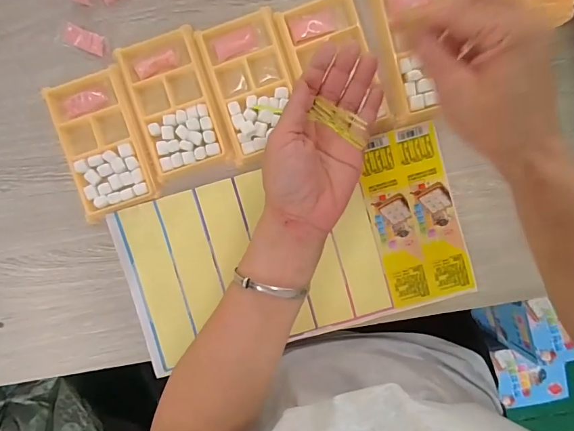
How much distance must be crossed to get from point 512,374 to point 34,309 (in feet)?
3.352

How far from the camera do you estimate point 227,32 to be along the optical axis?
0.364 m

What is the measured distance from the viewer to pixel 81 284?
14.65 inches

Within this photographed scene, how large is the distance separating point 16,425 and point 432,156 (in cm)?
95.9

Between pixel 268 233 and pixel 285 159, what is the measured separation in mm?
56

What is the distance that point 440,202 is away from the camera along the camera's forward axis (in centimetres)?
38.8

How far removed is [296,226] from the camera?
28.3cm

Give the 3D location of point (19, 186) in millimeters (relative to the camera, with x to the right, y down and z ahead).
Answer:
(-269, -30, 363)

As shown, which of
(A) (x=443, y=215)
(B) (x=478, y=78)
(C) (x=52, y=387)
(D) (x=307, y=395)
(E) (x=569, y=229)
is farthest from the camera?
(C) (x=52, y=387)

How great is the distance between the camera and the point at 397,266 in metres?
0.389

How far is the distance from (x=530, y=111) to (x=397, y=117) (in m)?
0.145

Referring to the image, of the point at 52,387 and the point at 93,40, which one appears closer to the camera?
the point at 93,40

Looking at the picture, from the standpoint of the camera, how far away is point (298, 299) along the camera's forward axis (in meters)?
0.309

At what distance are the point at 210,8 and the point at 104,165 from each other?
186 millimetres

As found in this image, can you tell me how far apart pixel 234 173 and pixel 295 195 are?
0.374 feet

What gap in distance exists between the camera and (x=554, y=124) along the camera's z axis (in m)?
0.249

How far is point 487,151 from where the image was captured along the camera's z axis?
25.8cm

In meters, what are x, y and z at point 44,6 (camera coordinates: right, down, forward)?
(-0.242, -0.208, 0.359)

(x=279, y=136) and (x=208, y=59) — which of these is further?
(x=208, y=59)

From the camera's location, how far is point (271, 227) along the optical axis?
28.4 cm

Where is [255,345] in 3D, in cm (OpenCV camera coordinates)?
(-2.5, 9.9, 29.0)

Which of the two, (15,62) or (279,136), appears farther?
(15,62)

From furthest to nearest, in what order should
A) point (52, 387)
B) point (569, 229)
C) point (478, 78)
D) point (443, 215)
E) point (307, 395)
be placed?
point (52, 387) > point (443, 215) > point (307, 395) > point (569, 229) > point (478, 78)
